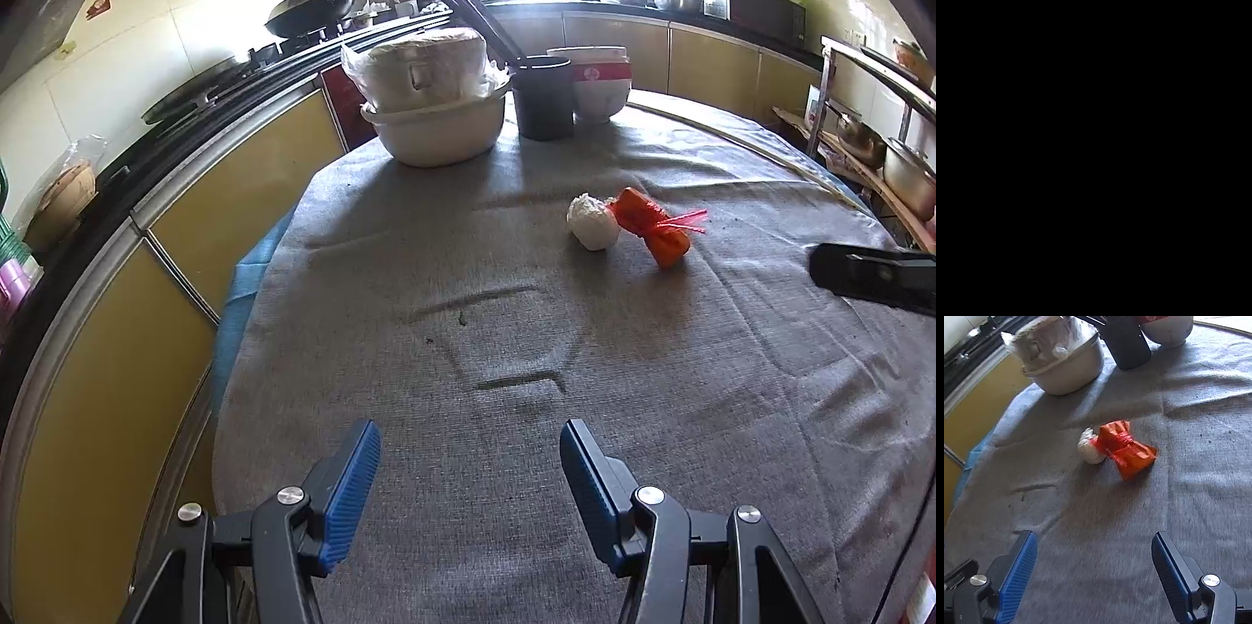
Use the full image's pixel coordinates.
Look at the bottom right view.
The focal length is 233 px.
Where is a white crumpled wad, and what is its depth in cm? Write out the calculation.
Location: (1090, 450)
Opposite edges: (1082, 432), (1096, 464)
Size in pixels = √((1096 - 1082)² + (464 - 432)²) = 35 px
Real size ≈ 4.2 cm
Distance = focal length · real size / size in pixels = 233 · 4.2 / 35 = 28.0 cm
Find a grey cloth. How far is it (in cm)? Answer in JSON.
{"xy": [1239, 509], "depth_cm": 17.7}
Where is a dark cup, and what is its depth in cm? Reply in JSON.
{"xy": [1128, 347], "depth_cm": 37.1}
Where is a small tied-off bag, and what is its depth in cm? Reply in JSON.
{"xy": [1128, 452], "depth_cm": 24.0}
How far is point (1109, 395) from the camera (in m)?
0.375
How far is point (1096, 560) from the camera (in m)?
0.216
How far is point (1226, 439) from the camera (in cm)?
22.3
